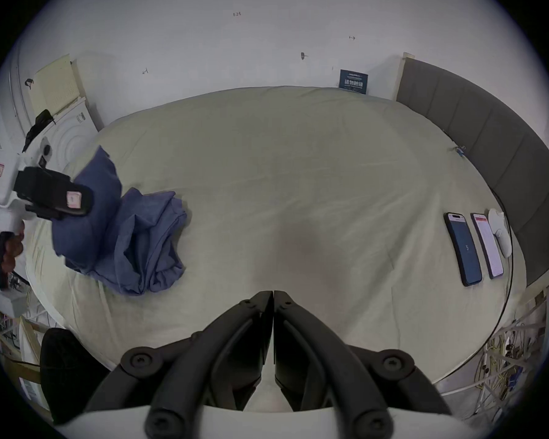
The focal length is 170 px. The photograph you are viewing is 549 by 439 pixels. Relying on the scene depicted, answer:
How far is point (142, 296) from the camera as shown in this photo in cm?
18.0

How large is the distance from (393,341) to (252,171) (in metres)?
0.336

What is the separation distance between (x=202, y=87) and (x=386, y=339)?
125.6 cm

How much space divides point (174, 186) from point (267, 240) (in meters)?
0.207

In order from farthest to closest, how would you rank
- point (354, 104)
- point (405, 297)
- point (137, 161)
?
1. point (354, 104)
2. point (137, 161)
3. point (405, 297)

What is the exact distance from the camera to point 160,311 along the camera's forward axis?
17.2 cm

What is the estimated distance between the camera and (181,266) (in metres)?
0.206

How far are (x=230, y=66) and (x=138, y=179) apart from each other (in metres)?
0.855

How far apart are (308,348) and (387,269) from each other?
19.7cm

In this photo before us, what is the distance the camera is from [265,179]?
290 millimetres

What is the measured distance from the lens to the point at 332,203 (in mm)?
257

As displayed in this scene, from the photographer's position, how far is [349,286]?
187mm

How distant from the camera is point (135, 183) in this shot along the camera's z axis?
0.303 meters

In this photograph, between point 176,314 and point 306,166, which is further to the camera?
point 306,166

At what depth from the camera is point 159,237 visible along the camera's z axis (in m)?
0.200

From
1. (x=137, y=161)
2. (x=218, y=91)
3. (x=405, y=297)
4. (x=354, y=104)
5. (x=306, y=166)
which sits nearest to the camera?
(x=405, y=297)

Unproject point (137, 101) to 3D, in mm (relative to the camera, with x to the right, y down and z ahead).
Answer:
(-958, -820, 772)

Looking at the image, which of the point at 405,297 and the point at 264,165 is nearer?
the point at 405,297

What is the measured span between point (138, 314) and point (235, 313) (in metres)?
0.207

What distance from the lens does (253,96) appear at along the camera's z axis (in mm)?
616

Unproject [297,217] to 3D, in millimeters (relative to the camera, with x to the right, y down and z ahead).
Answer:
(33, -3, 246)

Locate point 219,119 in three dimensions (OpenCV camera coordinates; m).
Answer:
(-0.173, -0.314, 0.468)

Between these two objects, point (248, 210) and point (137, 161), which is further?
point (137, 161)
